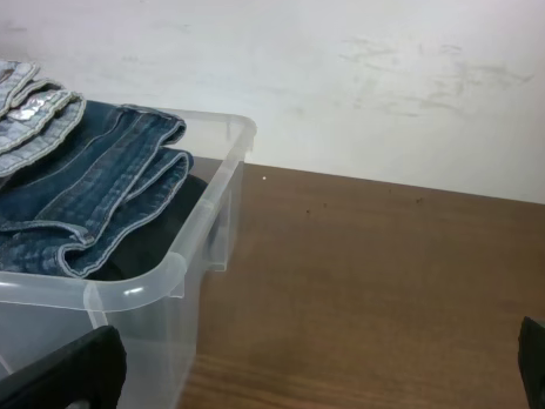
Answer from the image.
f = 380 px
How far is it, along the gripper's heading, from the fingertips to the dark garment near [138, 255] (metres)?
Around 0.143 m to go.
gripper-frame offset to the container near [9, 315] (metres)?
Using the gripper's own axes, the move from the fingertips to the container near [9, 315] is 0.143 m left, 0.053 m down and 0.071 m forward.
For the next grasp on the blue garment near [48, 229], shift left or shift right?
Left, I think.
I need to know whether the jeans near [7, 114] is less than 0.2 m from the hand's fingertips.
no
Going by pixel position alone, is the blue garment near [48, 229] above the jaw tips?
Yes.
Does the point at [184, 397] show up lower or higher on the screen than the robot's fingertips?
The point at [184, 397] is lower in the picture.
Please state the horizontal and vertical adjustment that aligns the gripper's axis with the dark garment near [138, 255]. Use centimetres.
Move the gripper 11.2 cm left and 6.3 cm down.
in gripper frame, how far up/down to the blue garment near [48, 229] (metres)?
Go 0.035 m down.
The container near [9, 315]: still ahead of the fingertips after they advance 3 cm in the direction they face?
yes
